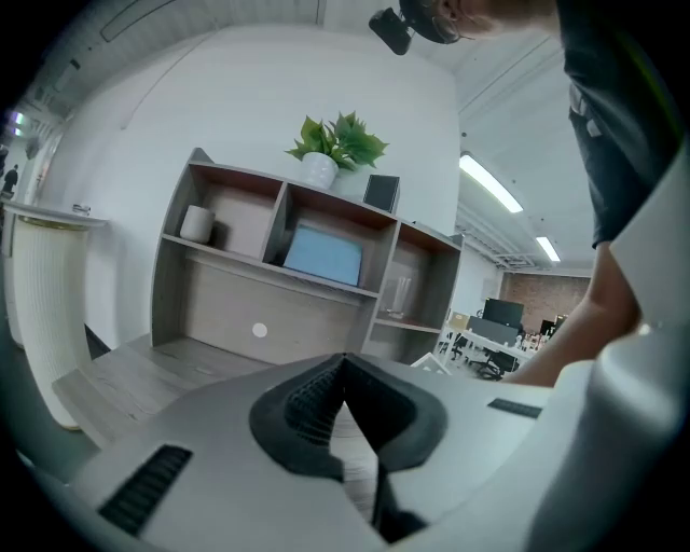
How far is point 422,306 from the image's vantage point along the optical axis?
22.60 inches

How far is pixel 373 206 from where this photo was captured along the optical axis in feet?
1.369

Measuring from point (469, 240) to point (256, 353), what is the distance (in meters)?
4.379

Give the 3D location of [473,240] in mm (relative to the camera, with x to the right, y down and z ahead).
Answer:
(3119, -854, 3240)

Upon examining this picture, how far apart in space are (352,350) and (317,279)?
0.841 feet

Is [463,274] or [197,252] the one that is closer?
[197,252]

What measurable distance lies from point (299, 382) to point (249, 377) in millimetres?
24

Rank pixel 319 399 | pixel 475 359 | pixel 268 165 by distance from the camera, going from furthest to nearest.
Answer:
pixel 475 359, pixel 268 165, pixel 319 399

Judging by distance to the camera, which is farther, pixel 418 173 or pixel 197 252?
pixel 418 173

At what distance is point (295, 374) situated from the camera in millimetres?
74

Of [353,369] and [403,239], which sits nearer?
[353,369]

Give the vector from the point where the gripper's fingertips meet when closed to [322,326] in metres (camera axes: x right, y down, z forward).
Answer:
(-0.077, 0.112, 0.415)

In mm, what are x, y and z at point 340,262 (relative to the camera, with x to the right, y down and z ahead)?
(-10, -41, 471)

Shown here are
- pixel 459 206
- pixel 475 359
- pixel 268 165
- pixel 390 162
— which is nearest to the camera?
pixel 268 165

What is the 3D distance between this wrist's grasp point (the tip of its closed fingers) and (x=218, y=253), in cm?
38.9

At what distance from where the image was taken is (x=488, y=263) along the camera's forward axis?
3.624 m

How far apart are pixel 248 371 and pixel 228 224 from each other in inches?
18.39

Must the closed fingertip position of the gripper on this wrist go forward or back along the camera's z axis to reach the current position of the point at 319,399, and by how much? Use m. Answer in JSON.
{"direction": "back", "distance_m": 0.035}

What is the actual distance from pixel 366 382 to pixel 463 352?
374.4 centimetres

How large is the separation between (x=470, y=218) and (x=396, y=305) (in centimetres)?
318.9

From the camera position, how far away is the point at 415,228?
0.418 metres

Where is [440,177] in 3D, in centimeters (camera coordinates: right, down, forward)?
(41.8, -42.9, 57.8)

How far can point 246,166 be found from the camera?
17.40 inches

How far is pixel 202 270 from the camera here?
1.421 feet

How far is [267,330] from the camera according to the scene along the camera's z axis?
0.494 meters

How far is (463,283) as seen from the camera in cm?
347.8

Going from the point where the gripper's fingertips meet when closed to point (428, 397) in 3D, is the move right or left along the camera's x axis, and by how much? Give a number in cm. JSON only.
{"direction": "right", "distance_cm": 2.6}
